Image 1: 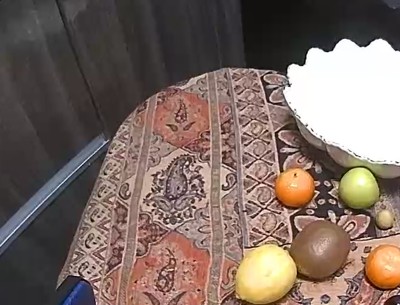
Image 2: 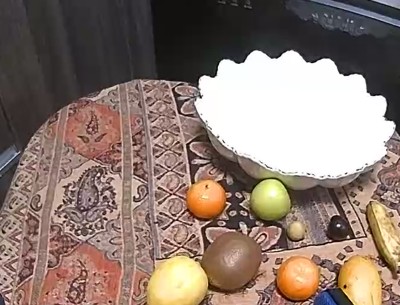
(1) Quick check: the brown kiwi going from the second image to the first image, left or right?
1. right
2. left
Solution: 1
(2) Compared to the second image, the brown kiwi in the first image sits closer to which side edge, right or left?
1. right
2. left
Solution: 1
